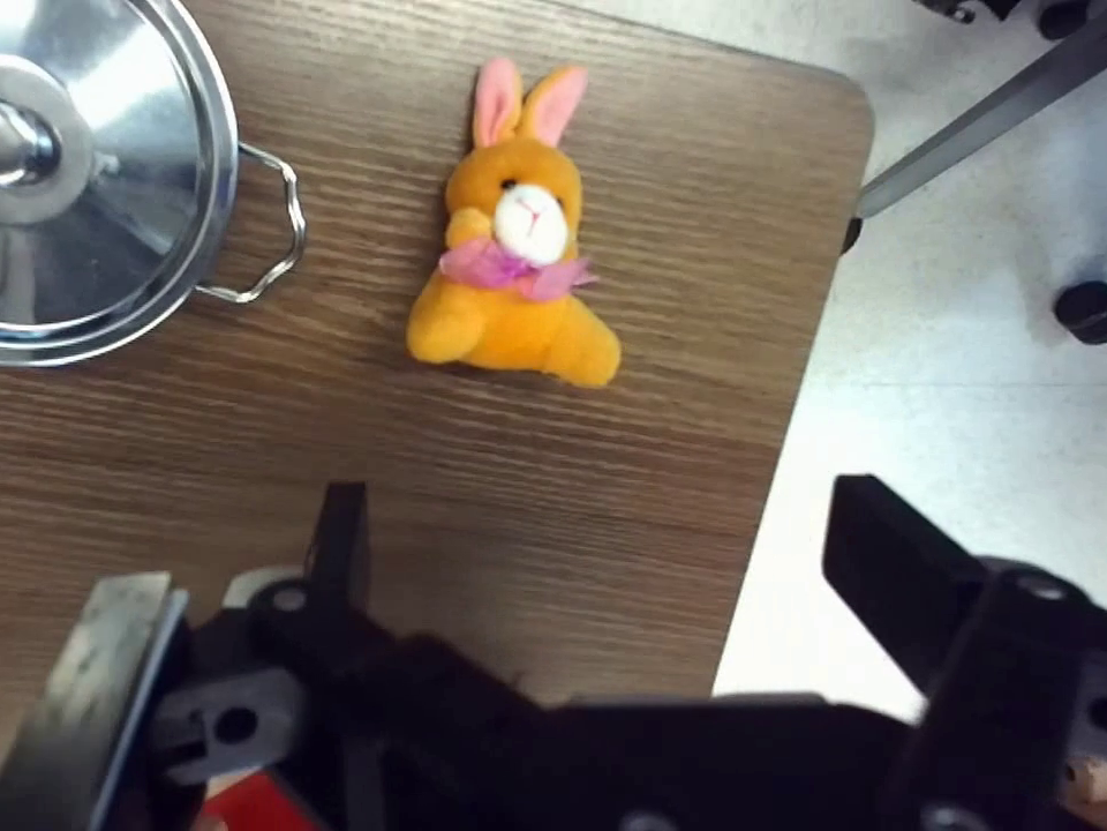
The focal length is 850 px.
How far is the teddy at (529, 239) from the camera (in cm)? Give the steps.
Physical size ≈ 8.2 cm
Edges: (509, 371), (556, 68)
Size in pixels = √((556 − 509)² + (371 − 68)²) = 307 px
Depth = focal length × physical size ÷ size in pixels = 850 × 8.2 ÷ 307 = 22.7 cm
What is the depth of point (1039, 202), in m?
0.995
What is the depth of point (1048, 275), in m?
1.018
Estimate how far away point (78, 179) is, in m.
0.195
